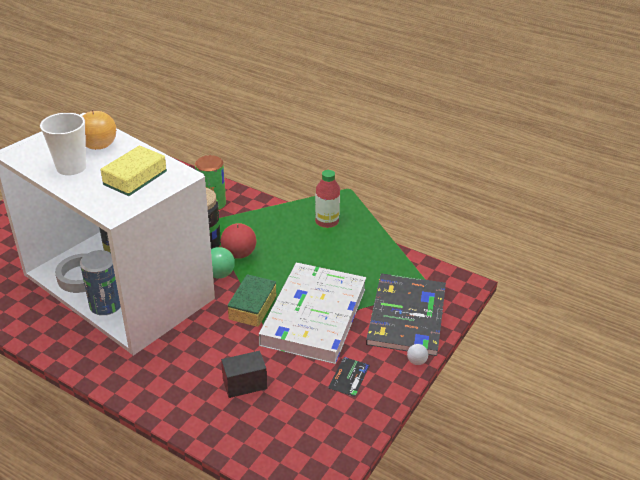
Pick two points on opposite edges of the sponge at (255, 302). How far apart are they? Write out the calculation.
Physical size ~ 7.4 cm
Edges: (236, 291), (267, 309)
Size in the image = sqrt((267 - 236)**2 + (309 - 291)**2) = 36 px
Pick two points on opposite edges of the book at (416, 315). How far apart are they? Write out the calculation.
Physical size ~ 13.9 cm
Edges: (373, 309), (441, 319)
Size in the image = sqrt((441 - 373)**2 + (319 - 309)**2) = 69 px
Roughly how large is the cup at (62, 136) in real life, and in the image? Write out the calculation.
Physical size ~ 11.2 cm
Edges: (61, 113), (64, 174)
Size in the image = sqrt((64 - 61)**2 + (174 - 113)**2) = 61 px
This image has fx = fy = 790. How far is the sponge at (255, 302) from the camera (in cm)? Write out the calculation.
Depth = focal length * physical size / size in the image = 790 * 7.4 / 36 = 162.4 cm
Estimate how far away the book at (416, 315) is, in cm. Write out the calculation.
Depth = focal length * physical size / size in the image = 790 * 13.9 / 69 = 159.1 cm
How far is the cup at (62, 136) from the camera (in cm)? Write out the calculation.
Depth = focal length * physical size / size in the image = 790 * 11.2 / 61 = 145.0 cm
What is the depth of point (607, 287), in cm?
277.4
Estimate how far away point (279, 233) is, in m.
1.839
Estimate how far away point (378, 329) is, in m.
1.574
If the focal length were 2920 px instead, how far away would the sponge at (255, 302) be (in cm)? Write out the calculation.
Depth = focal length * physical size / size in the image = 2920 * 7.4 / 36 = 600.2 cm
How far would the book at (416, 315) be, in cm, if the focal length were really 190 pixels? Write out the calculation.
Depth = focal length * physical size / size in the image = 190 * 13.9 / 69 = 38.3 cm
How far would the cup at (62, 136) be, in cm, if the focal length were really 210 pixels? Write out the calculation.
Depth = focal length * physical size / size in the image = 210 * 11.2 / 61 = 38.6 cm
